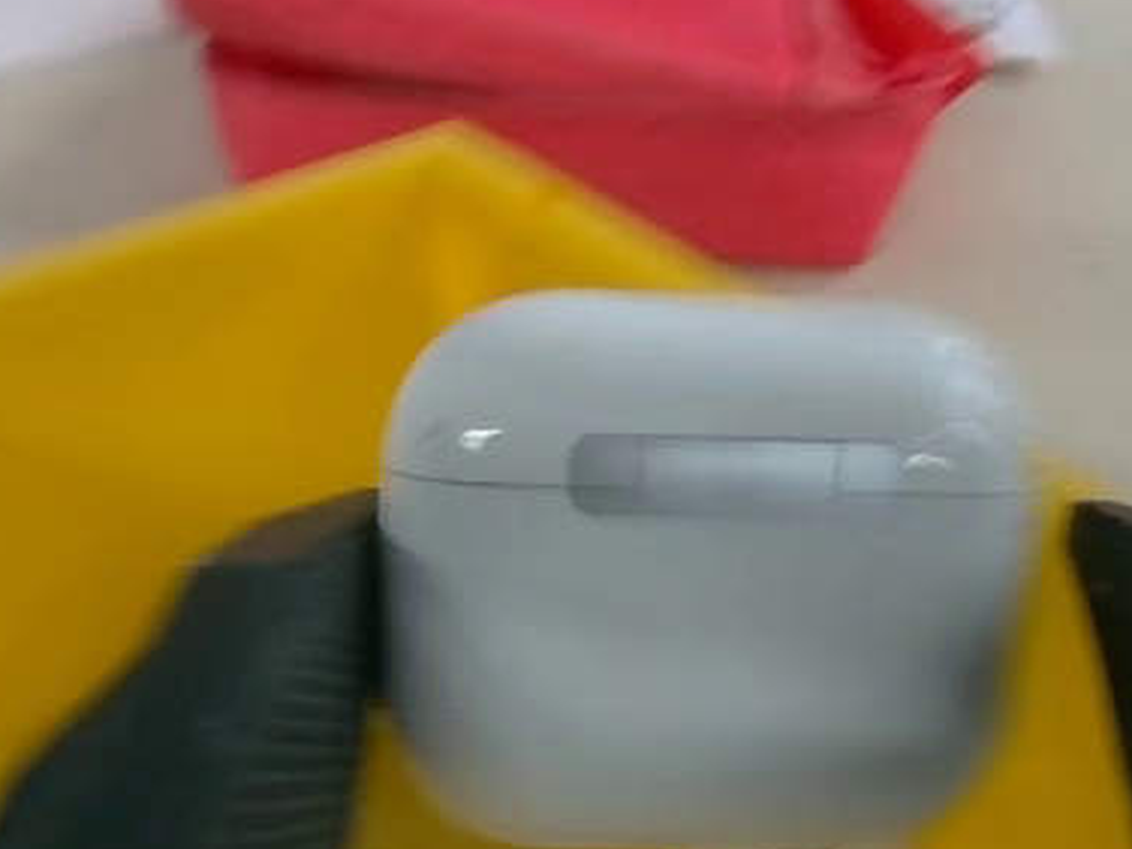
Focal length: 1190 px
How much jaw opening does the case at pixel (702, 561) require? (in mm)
around 49 millimeters
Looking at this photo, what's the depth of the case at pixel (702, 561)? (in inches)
around 3.5 inches
